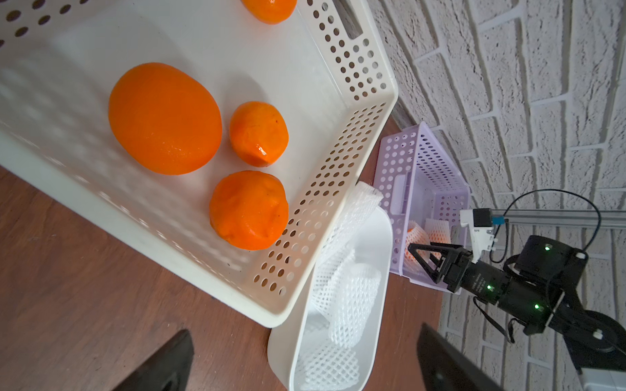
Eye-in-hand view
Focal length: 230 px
nearer to lens (the surface at x=213, y=118 / the surface at x=224, y=366): the surface at x=213, y=118
the surface at x=576, y=145 distance to camera: 46 centimetres
the surface at x=48, y=100 range from camera: 16 centimetres
depth of the surface at x=251, y=370: 26 centimetres
the surface at x=48, y=100 / the surface at x=576, y=145 distance: 76 centimetres
shallower of the surface at x=536, y=111 and the surface at x=561, y=205: the surface at x=536, y=111
the surface at x=536, y=111 distance from the surface at x=213, y=118: 54 centimetres
